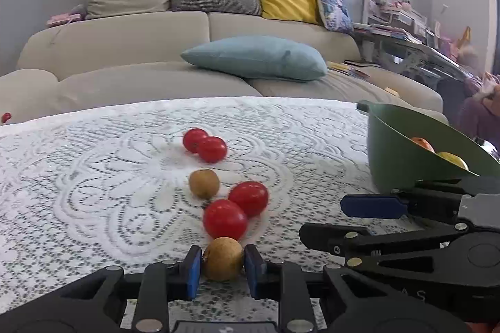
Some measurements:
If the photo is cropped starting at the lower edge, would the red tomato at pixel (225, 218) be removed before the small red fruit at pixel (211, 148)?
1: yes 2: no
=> 1: yes
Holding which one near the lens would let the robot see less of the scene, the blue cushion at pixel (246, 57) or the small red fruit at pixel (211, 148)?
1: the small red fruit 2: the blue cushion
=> 2: the blue cushion
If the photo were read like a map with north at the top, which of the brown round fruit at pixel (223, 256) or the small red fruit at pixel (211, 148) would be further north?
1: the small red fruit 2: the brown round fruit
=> 1: the small red fruit
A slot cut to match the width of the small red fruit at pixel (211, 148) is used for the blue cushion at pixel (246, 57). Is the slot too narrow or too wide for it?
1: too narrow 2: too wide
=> 1: too narrow
